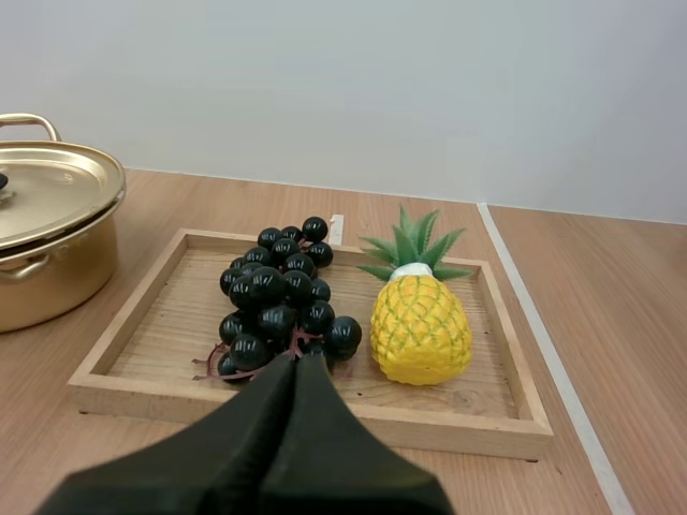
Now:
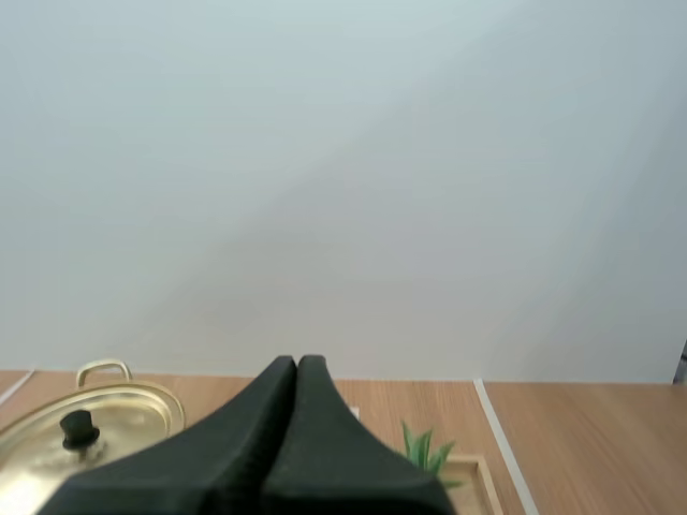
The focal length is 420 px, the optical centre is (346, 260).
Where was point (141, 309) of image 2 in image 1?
hidden
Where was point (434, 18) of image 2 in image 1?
out of view
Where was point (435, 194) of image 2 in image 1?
[449, 53]
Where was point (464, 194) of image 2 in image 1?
[483, 57]
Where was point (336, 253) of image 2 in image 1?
[326, 119]
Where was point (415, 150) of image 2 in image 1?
out of view
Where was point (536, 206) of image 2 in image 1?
[563, 81]
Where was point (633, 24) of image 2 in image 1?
out of view
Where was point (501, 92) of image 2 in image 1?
out of view
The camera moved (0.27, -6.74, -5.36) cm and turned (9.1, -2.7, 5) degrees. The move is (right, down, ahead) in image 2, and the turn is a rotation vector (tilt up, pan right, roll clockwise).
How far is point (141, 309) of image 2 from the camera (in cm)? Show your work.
In image 1: hidden, so can't triangulate
Estimated depth: about 55.8 cm
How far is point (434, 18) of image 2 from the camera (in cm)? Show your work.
In image 1: out of view, so can't triangulate
Estimated depth: about 39.4 cm
